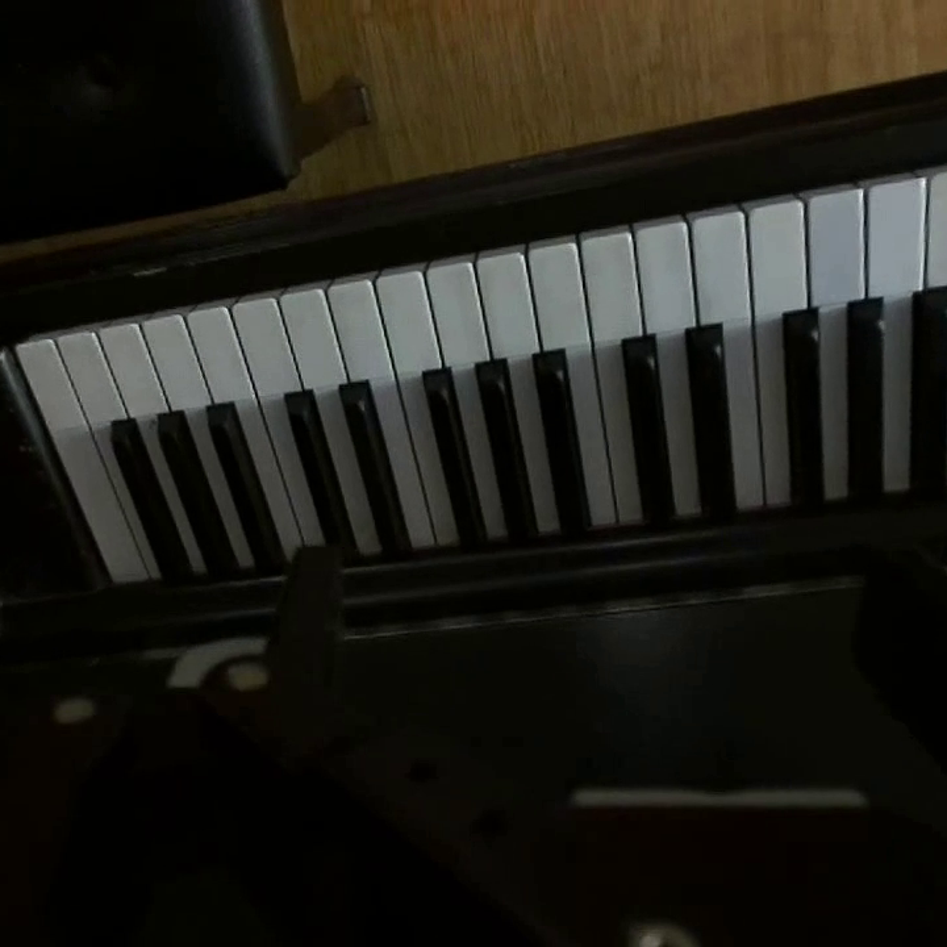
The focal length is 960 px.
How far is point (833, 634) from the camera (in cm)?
42.8
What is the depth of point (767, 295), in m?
0.422
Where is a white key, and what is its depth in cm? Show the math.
Position in the image: (36, 353)
Endpoints: (30, 342), (135, 580)
Size in pixels = √((135 − 30)² + (580 − 342)²) = 260 px
Physical size ≈ 14.3 cm
Depth = focal length × physical size / size in pixels = 960 × 14.3 / 260 = 52.8 cm
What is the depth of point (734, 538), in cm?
46.1
